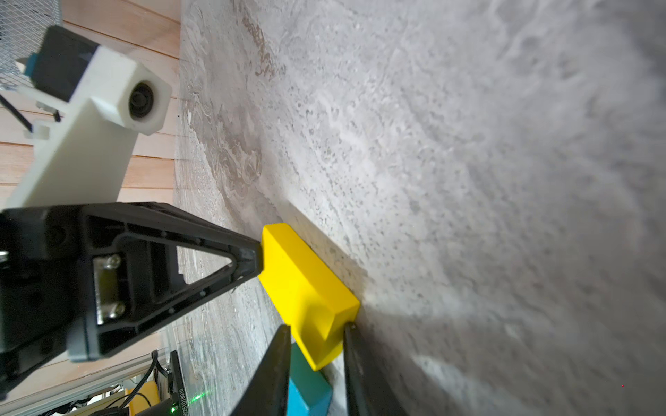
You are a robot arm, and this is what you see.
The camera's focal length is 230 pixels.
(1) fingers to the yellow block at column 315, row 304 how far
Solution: 1.6 centimetres
